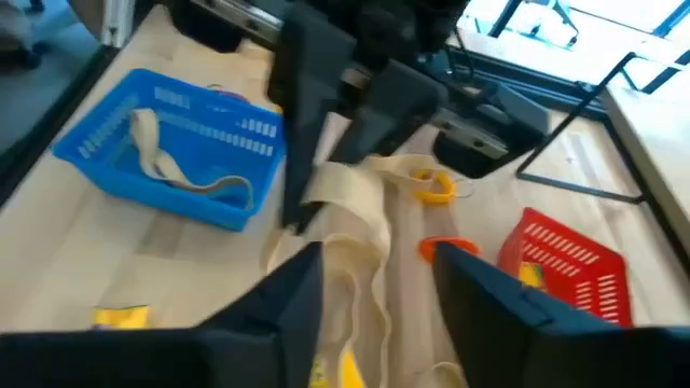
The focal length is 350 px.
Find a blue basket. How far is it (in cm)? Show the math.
Pixel: (221, 135)
Endpoints: (151, 205), (189, 85)
Size in pixels = √((189 - 151)² + (205 - 85)²) = 126 px
Real size ≈ 11.5 cm
Distance = focal length · real size / size in pixels = 350 · 11.5 / 126 = 31.9 cm
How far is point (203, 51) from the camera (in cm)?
43.5
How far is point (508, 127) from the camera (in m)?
0.159
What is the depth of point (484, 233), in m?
0.392
